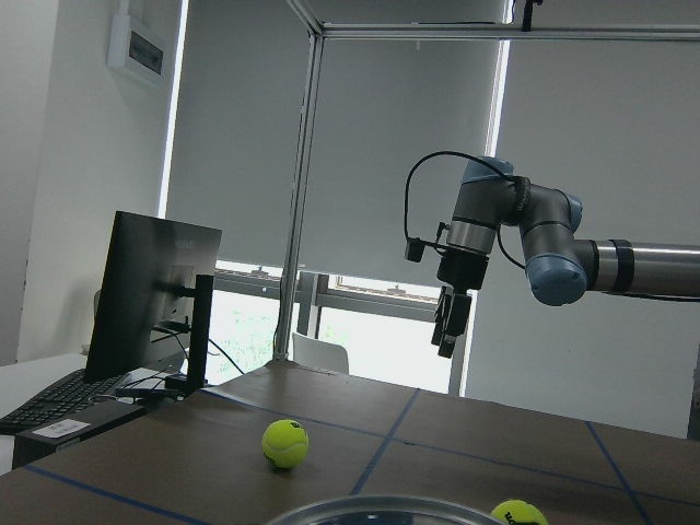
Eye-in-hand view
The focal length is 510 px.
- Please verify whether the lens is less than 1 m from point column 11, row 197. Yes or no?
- no
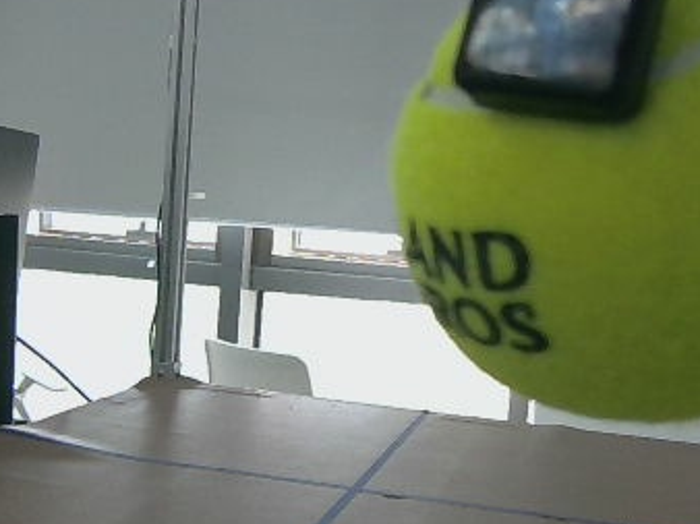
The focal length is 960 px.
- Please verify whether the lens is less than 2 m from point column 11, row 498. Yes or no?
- yes
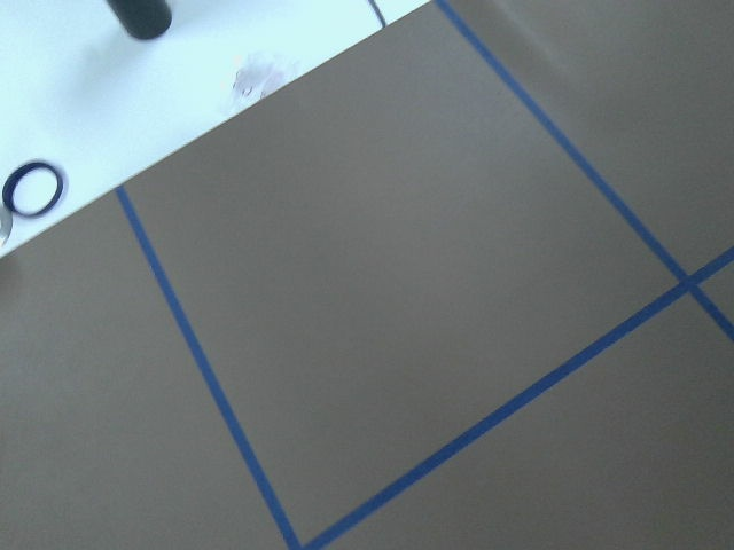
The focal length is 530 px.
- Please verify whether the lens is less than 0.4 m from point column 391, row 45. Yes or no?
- no
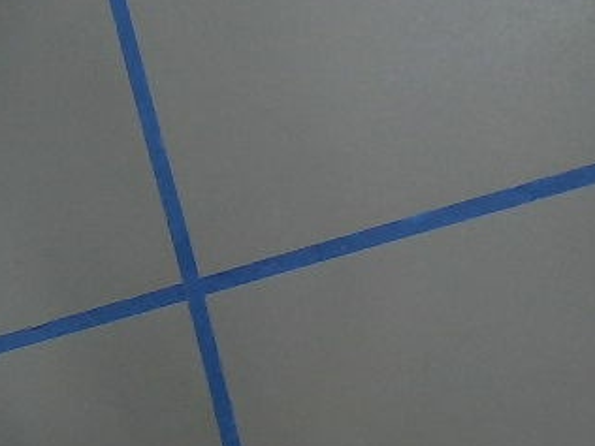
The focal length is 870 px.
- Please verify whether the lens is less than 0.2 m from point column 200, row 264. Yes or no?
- no
